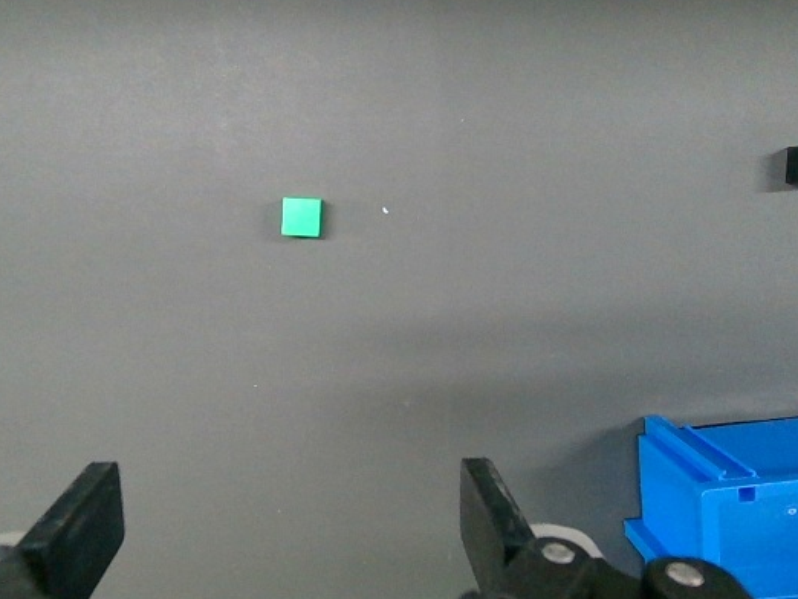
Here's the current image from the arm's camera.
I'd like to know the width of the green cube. About 4 cm, judging by the image.
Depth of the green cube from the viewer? About 56 cm.
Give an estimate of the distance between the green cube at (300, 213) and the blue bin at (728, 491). 43 cm or so.
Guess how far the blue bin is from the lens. Depth: 47 cm.
